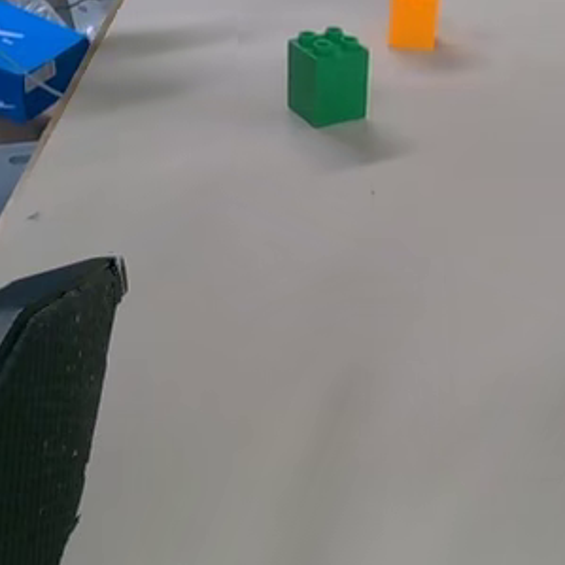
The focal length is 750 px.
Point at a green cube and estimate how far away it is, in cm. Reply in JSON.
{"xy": [327, 65], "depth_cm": 37.9}
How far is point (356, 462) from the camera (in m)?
0.213
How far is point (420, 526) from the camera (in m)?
0.195
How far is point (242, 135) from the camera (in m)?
0.391
